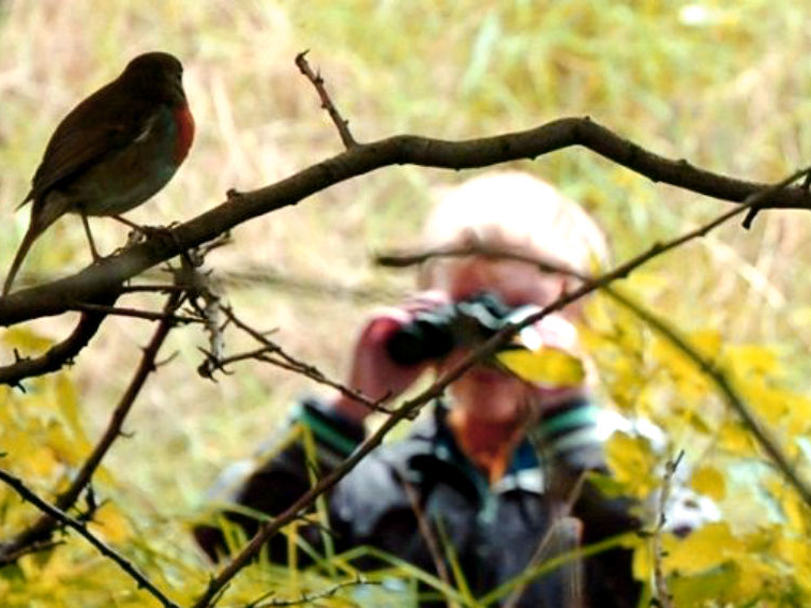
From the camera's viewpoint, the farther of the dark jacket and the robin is the dark jacket.
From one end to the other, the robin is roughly 0.15 meters.
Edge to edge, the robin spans 0.06 meters.
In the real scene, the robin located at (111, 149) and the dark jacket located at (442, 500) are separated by 0.89 meters, point to point.
